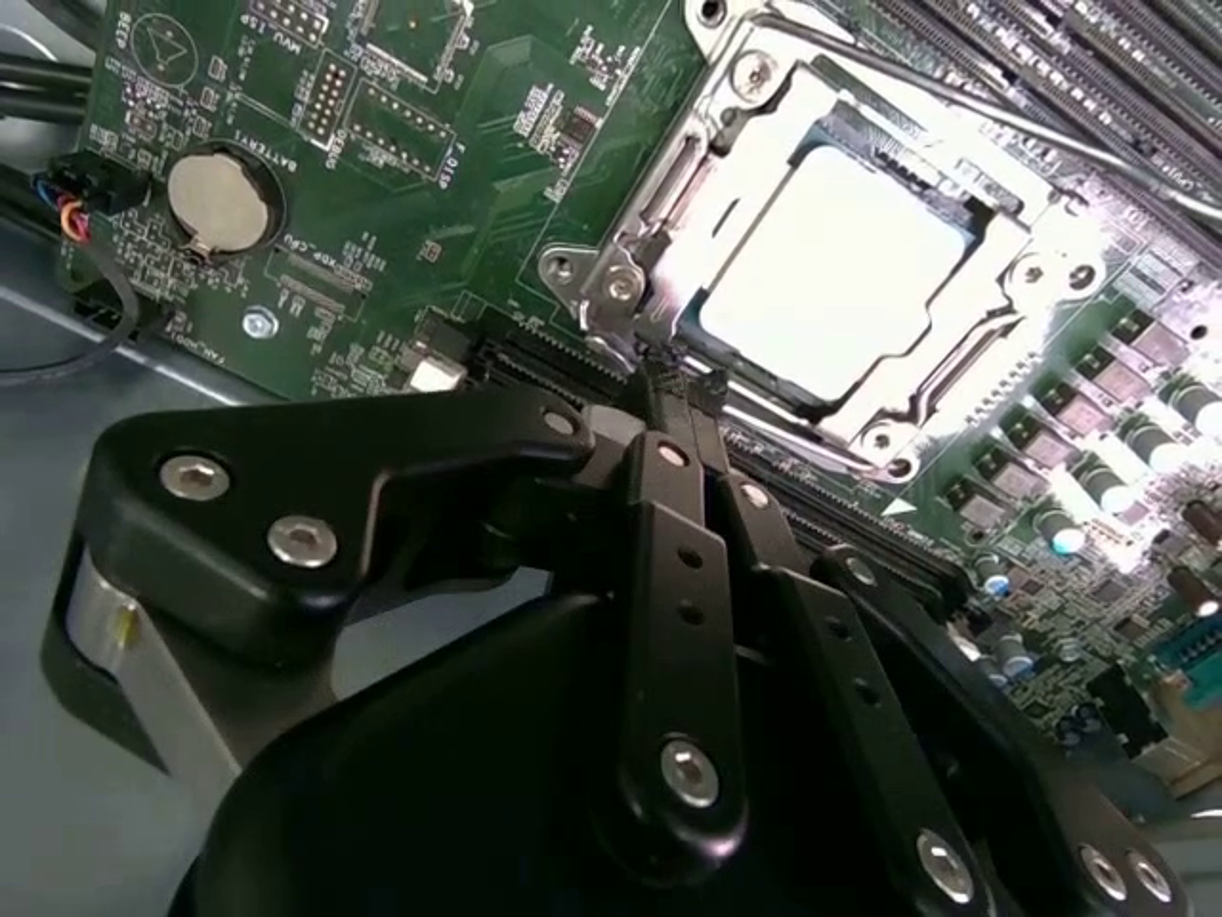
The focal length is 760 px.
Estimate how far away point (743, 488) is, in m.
0.12
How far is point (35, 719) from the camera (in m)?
0.17
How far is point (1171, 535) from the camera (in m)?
0.19
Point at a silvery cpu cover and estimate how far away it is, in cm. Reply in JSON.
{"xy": [650, 230], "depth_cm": 15.0}
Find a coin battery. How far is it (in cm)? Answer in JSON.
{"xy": [220, 201], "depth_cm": 15.0}
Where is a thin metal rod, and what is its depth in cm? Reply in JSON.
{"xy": [1051, 134], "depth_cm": 14.2}
